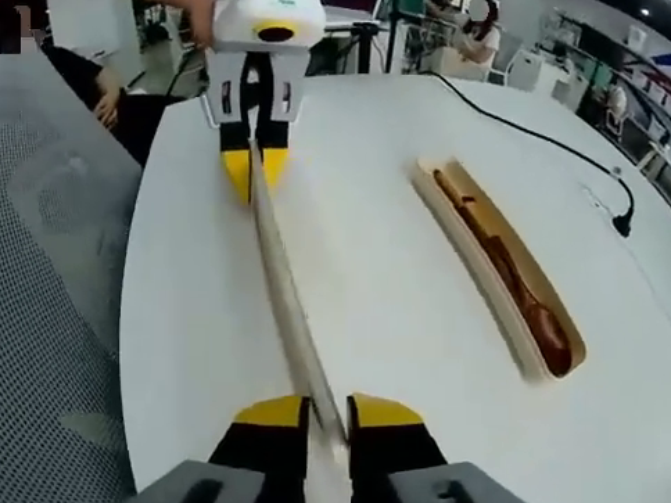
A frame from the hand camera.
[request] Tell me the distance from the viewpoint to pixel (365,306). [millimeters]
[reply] 193 mm
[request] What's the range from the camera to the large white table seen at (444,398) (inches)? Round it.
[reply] 6 in
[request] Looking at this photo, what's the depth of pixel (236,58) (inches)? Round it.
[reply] 7 in
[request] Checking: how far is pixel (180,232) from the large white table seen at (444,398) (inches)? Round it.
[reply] 9 in
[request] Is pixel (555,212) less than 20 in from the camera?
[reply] yes
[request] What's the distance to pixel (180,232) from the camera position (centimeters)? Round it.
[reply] 23 cm
